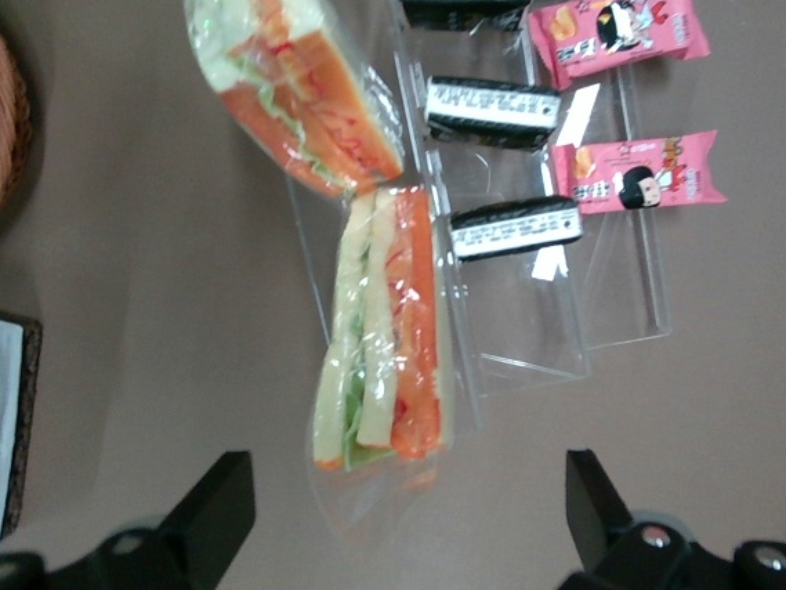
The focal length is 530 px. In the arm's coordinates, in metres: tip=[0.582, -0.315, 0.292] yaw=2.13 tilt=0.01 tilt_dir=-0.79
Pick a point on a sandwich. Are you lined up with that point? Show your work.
Sandwich: at (384, 335)
Where the gripper would land: (426, 385)
Error right in the picture: about -0.019 m
Error up in the picture: about 0.018 m
Picture right, in the arm's axes = (cos(yaw), sin(yaw)) = (cos(2.13), sin(2.13)) = (-0.531, 0.848)
Picture up, in the arm's axes = (-sin(yaw), cos(yaw)) = (-0.848, -0.531)
Move = error right * picture right + error up * picture up = -0.019 * (-0.531, 0.848) + 0.018 * (-0.848, -0.531) = (-0.005, -0.026) m
Target = tip + move = (0.582, -0.315) + (-0.005, -0.026) = (0.577, -0.341) m
Length of the move = sqrt((-0.005)^2 + (-0.026)^2) = 0.026 m
Lined up (within 0.02 m)? 0.026 >= 0.02, so no
